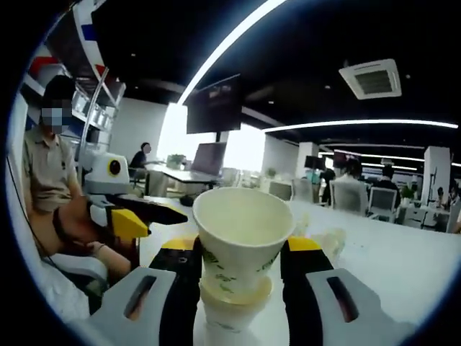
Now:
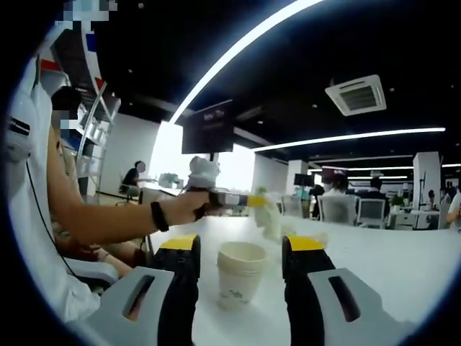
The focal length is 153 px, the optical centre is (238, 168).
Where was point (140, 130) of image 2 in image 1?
[146, 113]
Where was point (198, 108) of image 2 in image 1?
[203, 86]
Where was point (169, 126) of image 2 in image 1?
[176, 107]
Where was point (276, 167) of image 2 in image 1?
[286, 148]
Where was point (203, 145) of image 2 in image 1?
[208, 124]
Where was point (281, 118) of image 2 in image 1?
[292, 98]
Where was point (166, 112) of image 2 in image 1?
[172, 93]
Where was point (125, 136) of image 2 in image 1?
[132, 120]
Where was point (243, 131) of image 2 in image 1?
[253, 111]
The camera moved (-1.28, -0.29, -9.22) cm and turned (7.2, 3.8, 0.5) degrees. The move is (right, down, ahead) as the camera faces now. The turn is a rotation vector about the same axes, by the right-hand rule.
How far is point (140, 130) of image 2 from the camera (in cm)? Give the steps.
Match in image 1: (146, 113)
Lens distortion: too large to triangulate
Depth by eye ≈ 426.0 cm
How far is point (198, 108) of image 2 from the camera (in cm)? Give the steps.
Match in image 1: (203, 86)
Lens distortion: too large to triangulate
Depth by eye ≈ 391.2 cm
